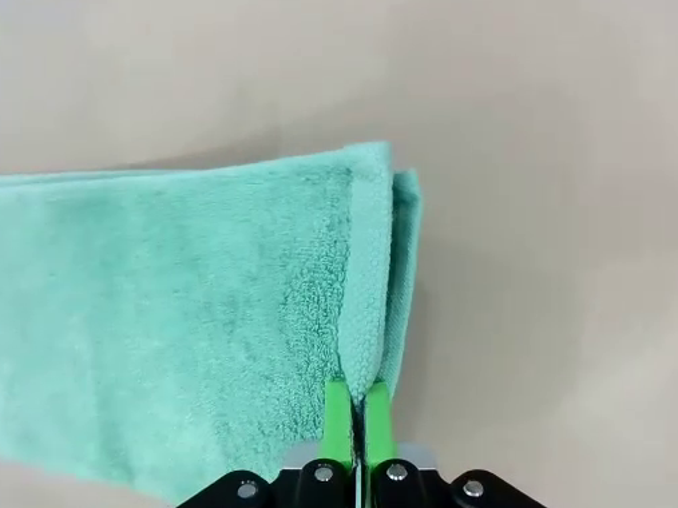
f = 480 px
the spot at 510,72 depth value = 8.5 inches
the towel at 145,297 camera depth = 8.4 inches
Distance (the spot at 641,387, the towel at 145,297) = 10.8 inches
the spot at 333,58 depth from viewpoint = 8.5 inches
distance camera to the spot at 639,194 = 8.8 inches
